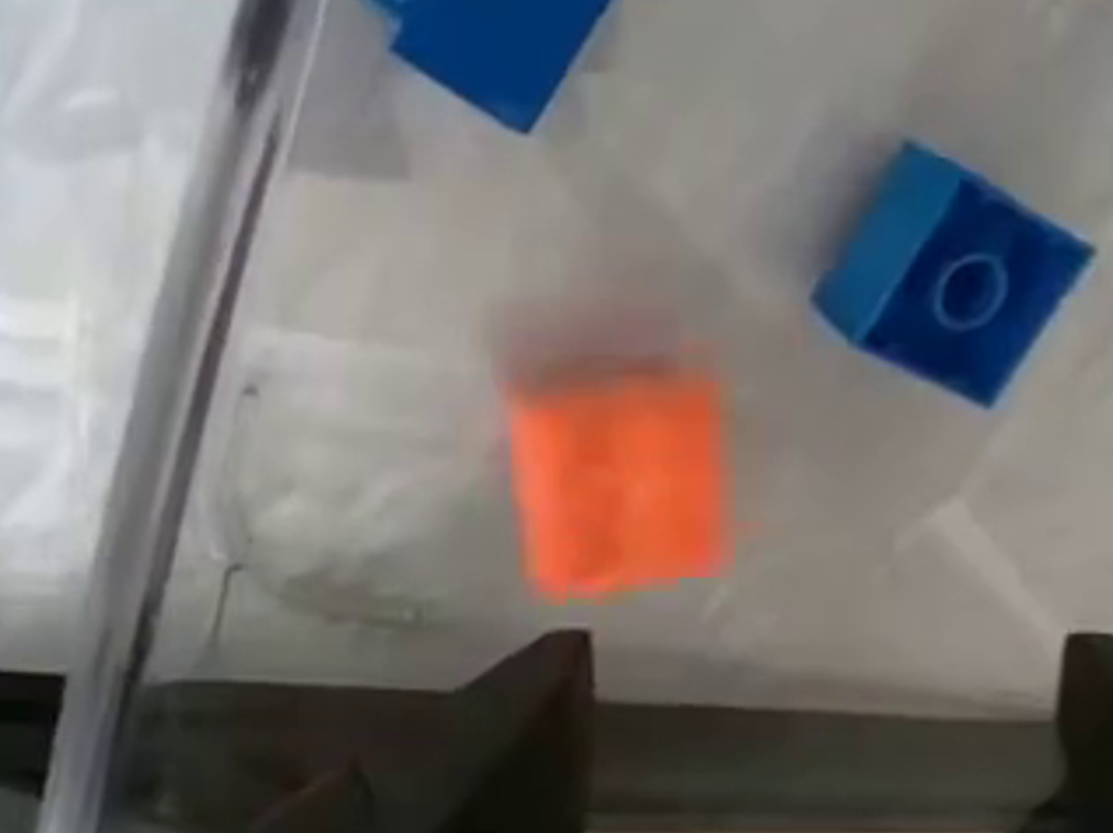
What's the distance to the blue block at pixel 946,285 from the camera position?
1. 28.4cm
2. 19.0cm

2. 19.0cm

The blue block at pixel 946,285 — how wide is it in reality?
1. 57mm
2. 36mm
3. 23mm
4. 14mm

2. 36mm

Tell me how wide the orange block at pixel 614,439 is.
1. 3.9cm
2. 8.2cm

1. 3.9cm

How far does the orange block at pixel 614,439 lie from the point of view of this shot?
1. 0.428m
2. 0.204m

2. 0.204m

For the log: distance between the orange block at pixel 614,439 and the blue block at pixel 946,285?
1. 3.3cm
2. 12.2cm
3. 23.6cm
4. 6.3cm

4. 6.3cm

